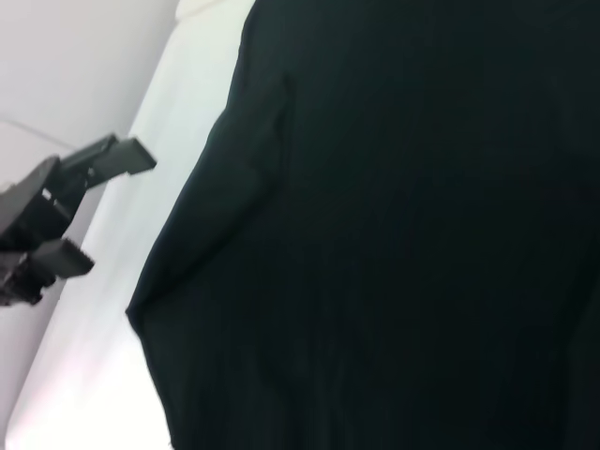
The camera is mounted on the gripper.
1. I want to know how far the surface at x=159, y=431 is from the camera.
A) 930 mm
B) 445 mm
B
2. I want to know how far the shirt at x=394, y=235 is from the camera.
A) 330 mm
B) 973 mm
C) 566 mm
A
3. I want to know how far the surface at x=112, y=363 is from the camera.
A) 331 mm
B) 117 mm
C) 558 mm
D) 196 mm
C
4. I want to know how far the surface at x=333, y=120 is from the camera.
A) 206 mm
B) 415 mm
B
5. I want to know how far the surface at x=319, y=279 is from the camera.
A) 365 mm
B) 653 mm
A
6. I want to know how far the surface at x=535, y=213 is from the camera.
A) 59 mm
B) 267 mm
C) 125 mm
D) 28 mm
B
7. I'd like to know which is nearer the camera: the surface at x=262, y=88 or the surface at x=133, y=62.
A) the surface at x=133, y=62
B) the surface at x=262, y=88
B
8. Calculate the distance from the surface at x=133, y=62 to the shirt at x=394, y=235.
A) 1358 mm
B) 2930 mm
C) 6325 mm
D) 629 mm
D
